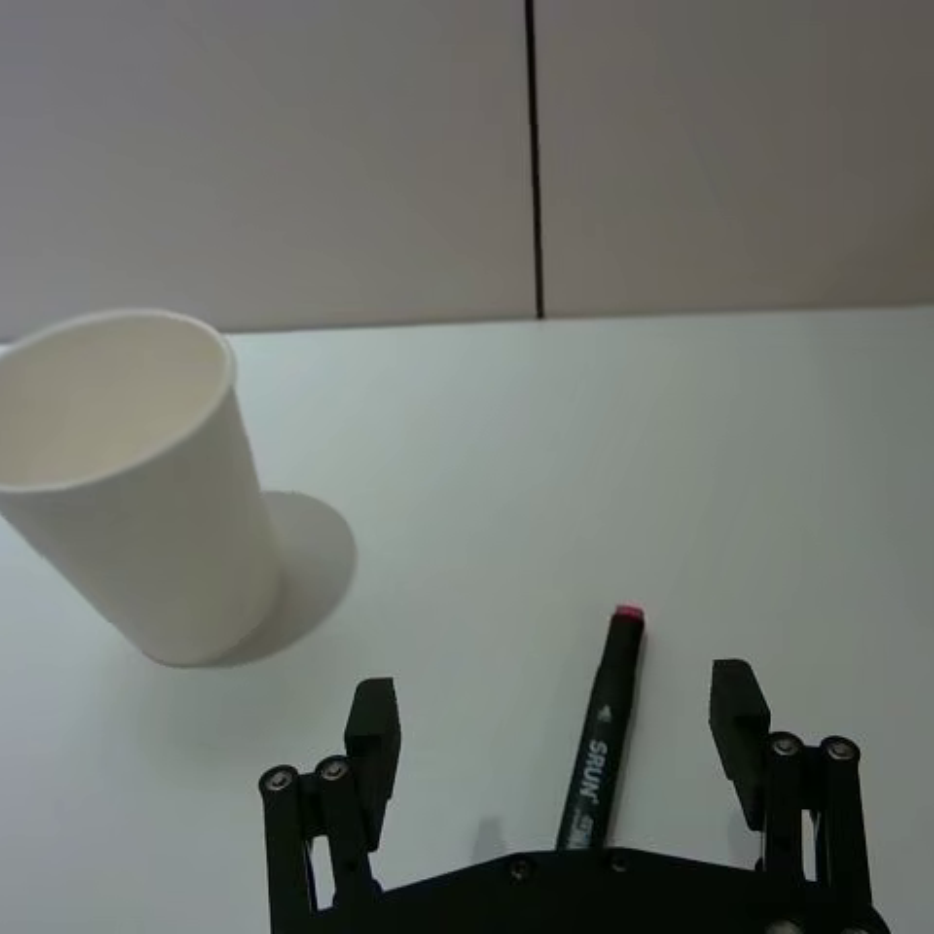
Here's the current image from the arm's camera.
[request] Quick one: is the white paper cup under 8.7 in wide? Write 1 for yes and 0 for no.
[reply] 1
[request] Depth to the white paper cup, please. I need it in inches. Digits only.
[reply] 9.0
